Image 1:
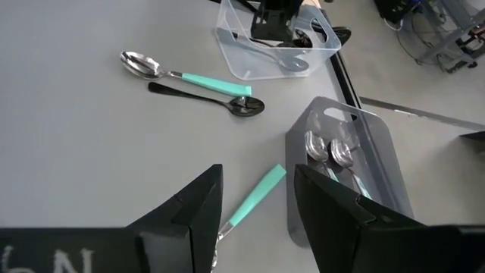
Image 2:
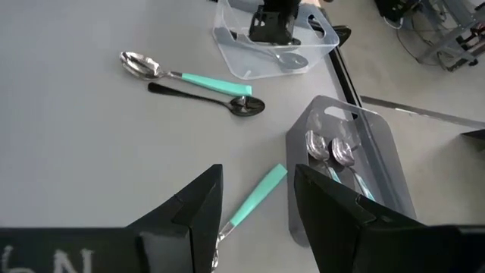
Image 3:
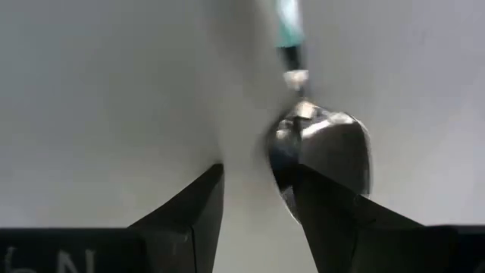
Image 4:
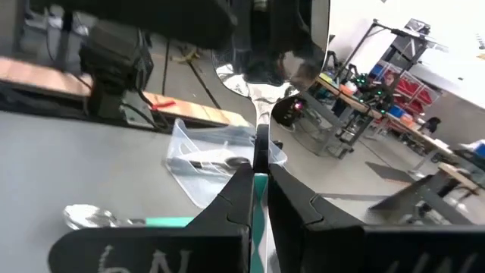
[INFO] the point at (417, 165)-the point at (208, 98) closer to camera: point at (208, 98)
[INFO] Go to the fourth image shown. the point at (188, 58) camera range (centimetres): 431.7
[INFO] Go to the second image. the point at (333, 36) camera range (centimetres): 44.8
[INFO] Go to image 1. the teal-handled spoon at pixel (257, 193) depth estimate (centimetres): 31.5
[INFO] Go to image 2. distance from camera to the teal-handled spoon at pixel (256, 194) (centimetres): 31.1
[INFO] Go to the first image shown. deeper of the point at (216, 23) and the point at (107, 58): point at (216, 23)
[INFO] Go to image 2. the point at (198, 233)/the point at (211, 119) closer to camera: point at (198, 233)
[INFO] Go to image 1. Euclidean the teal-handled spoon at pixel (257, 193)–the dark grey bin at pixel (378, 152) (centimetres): 21.0
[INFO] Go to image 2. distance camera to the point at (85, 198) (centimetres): 25.1
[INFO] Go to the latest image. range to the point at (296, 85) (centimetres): 9.8
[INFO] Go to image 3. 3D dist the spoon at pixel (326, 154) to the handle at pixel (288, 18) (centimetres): 5.4
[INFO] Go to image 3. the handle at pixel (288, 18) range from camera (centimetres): 7.2
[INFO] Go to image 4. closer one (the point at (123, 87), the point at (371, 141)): point at (123, 87)
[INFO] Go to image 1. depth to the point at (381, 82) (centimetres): 227.8
